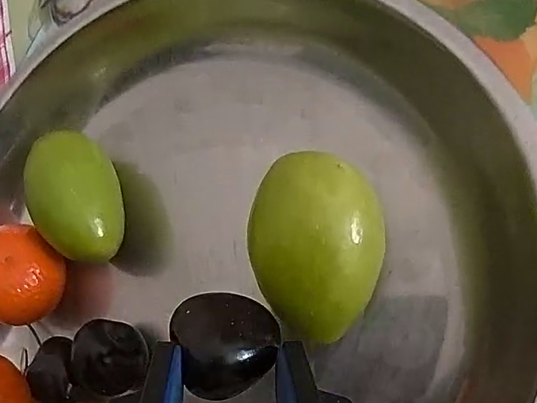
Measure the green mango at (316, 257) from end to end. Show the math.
True size ≈ 5.5 cm
Edges: (316, 151), (316, 346)
Size in the image = 346 − 151 = 195 px
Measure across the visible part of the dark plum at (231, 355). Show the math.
True size ≈ 2.8 cm
Edges: (213, 292), (242, 392)
Size in the image = √((242 − 213)² + (392 − 292)²) = 104 px
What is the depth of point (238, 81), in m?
0.18
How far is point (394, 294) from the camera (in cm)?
14.6
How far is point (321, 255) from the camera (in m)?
0.12
